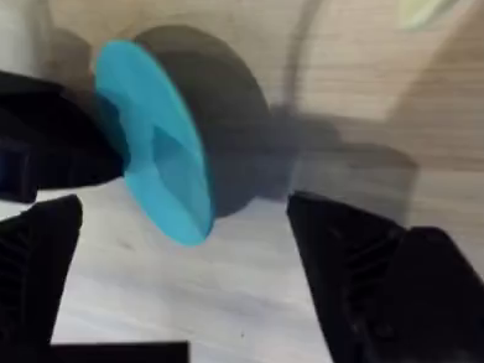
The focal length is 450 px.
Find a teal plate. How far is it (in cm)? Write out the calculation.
Pixel: (146, 119)
Endpoints: (112, 41), (198, 243)
Size in the image = sqrt((198 - 112)^2 + (243 - 41)^2) = 220 px
True size ≈ 11.2 cm
Depth = focal length * true size / size in the image = 450 * 11.2 / 220 = 22.9 cm
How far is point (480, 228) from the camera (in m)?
0.201
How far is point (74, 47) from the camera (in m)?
0.282
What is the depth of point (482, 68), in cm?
17.9
